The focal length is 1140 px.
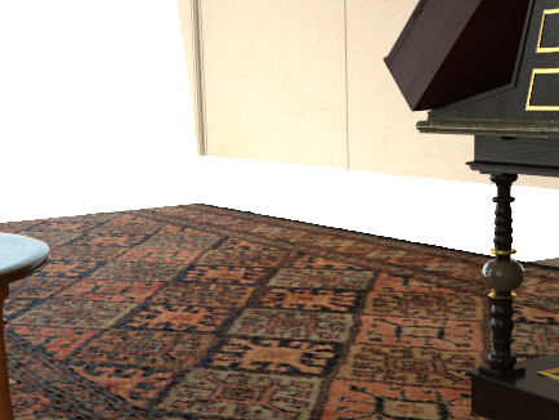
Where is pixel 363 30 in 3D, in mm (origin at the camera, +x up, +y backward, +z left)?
(2360, -15549, -1102)

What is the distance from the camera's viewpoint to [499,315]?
175 inches

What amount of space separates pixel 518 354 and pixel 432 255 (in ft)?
9.86

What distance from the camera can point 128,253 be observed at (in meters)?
9.12

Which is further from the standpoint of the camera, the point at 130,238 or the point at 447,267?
the point at 130,238

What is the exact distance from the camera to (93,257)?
29.5 ft

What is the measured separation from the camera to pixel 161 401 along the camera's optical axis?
487cm

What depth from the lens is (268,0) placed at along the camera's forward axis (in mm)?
17860

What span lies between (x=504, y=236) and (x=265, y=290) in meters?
3.08

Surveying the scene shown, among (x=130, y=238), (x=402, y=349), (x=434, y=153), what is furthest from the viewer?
(x=434, y=153)

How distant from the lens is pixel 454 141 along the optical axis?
46.2 ft

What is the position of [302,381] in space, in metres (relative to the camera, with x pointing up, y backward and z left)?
(-0.77, -5.12, -0.10)

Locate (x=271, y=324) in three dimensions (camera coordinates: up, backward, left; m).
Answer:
(-0.63, -6.33, 0.05)

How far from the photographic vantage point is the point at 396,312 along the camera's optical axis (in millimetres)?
6550

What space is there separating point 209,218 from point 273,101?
278 inches

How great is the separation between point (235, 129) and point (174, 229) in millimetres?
8914

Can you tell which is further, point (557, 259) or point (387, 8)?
point (387, 8)

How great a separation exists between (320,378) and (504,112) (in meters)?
1.64

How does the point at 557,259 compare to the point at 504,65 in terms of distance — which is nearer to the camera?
the point at 504,65

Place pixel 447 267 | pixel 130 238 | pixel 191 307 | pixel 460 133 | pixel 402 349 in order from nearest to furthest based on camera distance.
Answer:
pixel 460 133
pixel 402 349
pixel 191 307
pixel 447 267
pixel 130 238

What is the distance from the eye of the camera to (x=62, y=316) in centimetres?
671

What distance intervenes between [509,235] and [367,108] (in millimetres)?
11280

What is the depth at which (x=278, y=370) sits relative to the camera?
5.33 m
